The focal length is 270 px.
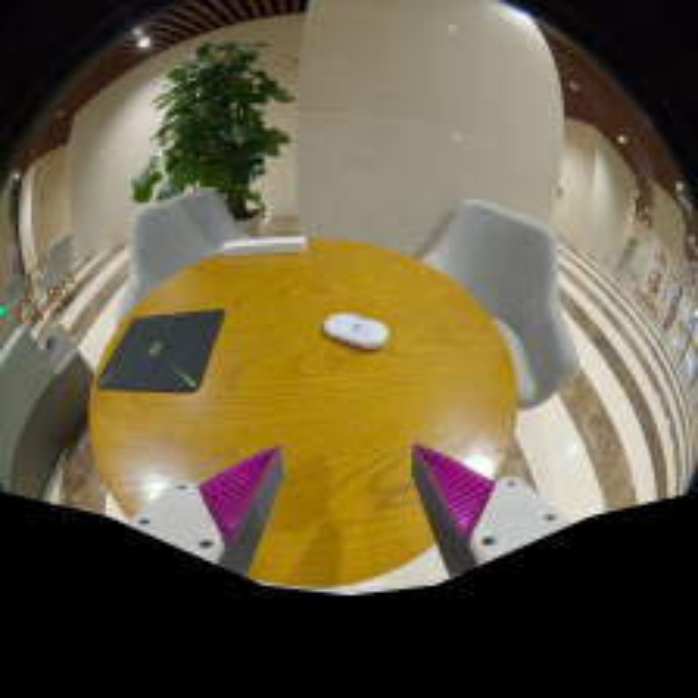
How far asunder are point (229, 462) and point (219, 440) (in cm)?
3.3

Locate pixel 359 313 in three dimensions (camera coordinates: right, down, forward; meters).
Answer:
(0.019, -0.064, 0.497)

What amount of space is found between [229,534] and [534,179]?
1.691m

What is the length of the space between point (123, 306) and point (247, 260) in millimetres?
550

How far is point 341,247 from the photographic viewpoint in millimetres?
718

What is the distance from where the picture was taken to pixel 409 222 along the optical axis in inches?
45.01

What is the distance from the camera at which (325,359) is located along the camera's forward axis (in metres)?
0.406

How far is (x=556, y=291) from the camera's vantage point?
0.900 meters

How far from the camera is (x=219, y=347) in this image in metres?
0.414

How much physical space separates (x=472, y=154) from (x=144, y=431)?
145.3cm

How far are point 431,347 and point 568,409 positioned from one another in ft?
5.328

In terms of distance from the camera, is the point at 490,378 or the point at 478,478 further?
the point at 490,378

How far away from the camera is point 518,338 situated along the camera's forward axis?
3.226 ft

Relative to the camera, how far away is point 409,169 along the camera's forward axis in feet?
3.157

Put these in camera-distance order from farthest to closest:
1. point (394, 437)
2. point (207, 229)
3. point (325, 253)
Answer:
point (207, 229)
point (325, 253)
point (394, 437)

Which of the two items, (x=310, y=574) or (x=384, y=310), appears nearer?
(x=310, y=574)

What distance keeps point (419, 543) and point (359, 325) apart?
32.0 centimetres

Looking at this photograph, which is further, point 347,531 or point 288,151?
point 288,151

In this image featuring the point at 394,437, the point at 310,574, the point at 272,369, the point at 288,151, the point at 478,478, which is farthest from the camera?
the point at 288,151

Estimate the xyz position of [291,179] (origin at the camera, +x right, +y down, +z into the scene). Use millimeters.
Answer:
(-786, -2287, 3127)

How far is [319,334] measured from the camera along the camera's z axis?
44.7 cm

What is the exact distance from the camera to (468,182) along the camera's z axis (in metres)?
1.012

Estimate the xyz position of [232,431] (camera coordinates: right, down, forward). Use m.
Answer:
(-0.146, 0.104, 0.307)
